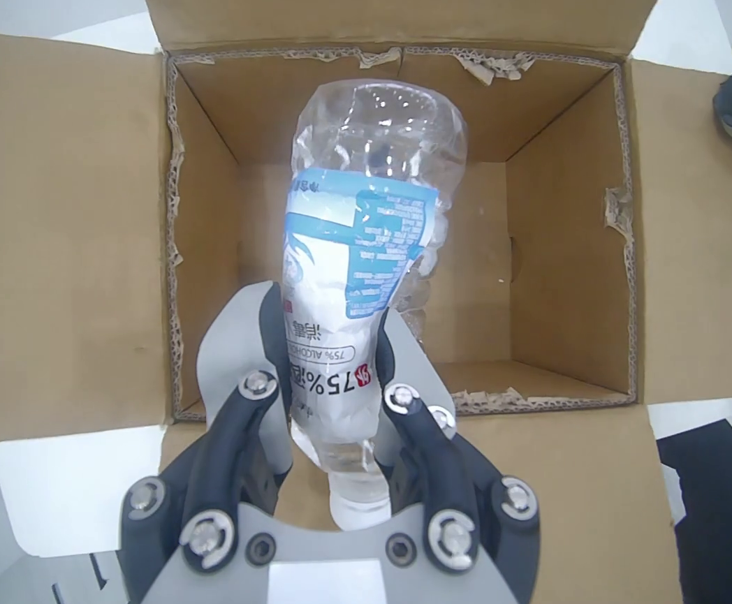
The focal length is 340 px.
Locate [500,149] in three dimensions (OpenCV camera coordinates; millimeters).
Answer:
(135, -153, 349)

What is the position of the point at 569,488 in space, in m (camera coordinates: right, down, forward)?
(0.120, 0.109, 0.194)

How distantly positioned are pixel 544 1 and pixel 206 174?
9.72 inches

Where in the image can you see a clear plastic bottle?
[362, 231]

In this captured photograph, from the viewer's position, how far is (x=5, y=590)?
505 millimetres

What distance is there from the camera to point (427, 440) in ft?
0.269

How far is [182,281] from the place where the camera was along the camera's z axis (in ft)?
0.671

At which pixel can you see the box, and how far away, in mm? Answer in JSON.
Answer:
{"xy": [558, 128], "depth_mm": 289}

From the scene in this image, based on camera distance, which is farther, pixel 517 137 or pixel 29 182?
pixel 517 137

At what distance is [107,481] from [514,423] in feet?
1.364

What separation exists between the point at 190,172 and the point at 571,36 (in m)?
0.261

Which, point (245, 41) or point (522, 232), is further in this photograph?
point (522, 232)

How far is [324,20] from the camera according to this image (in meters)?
0.194

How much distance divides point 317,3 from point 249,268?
0.752 feet

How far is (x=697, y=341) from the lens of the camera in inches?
8.57

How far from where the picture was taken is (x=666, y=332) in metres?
0.218

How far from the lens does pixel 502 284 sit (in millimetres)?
375

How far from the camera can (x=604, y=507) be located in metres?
0.193
